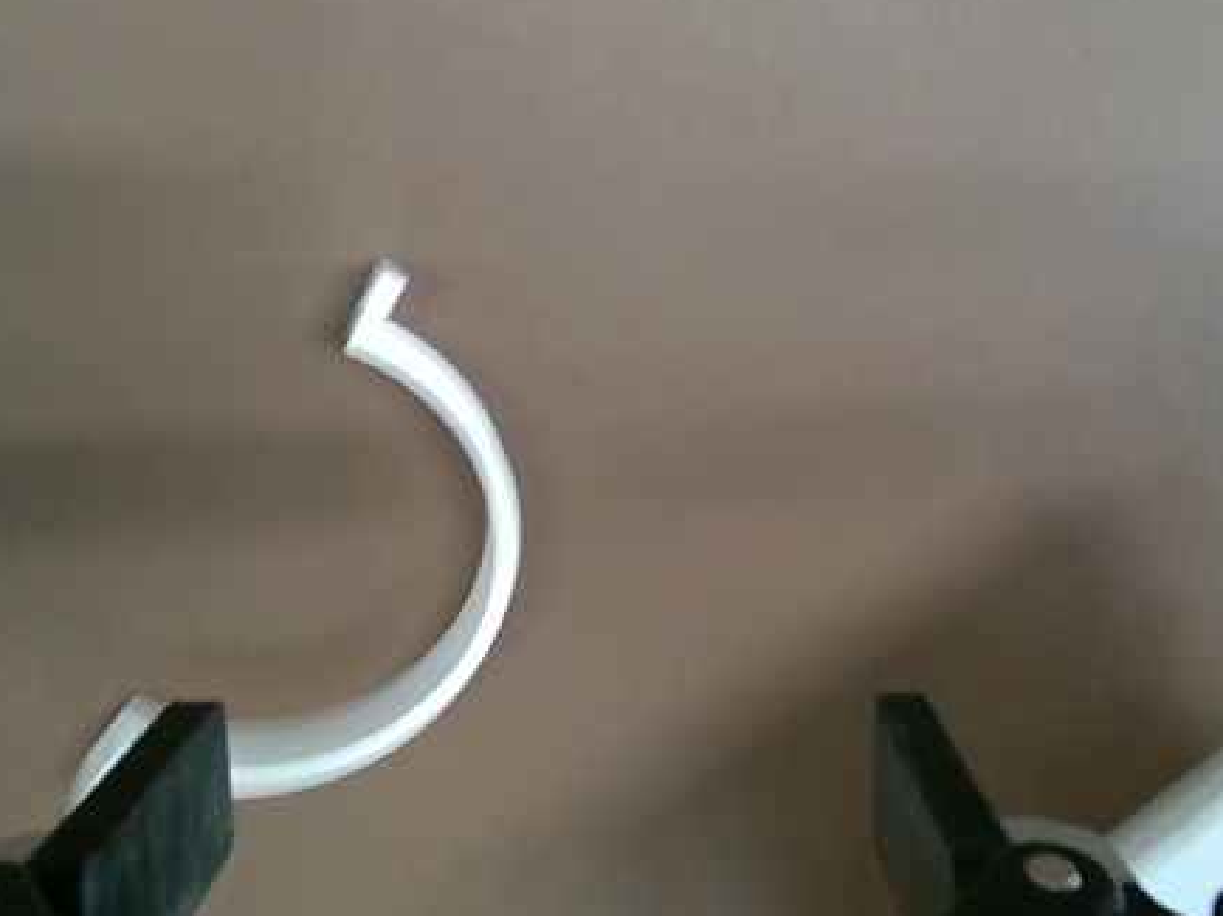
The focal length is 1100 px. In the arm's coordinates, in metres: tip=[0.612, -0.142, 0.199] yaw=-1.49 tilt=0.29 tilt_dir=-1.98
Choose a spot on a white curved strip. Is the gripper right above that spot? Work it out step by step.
White curved strip: at (294, 753)
Spot straight below the gripper: (438, 380)
Gap right in the image ≈ -0.055 m
Gap up in the image ≈ -0.122 m
Image right, in the arm's axes = (cos(yaw), sin(yaw)) = (cos(-1.49), sin(-1.49)) = (0.081, -0.997)
Image up, in the arm's axes = (-sin(yaw), cos(yaw)) = (0.997, 0.081)
Move = gap right × image right + gap up × image up = -0.055 × (0.081, -0.997) + (-0.122) × (0.997, 0.081) = (-0.126, 0.045) m
New position = tip + move = (0.612, -0.142) + (-0.126, 0.045) = (0.486, -0.097) m
Distance to move = √((-0.126)² + 0.045²) = 0.134 m
Lined up (within 0.02 m)? 0.134 ≥ 0.02, so no
